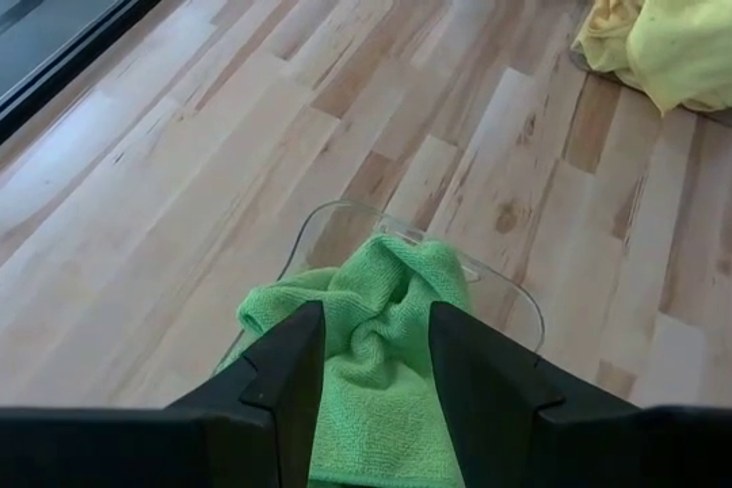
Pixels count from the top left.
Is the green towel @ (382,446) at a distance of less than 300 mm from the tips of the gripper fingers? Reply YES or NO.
YES
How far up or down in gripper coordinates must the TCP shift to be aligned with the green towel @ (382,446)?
123 mm down
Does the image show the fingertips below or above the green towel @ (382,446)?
above
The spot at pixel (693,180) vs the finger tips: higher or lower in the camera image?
higher
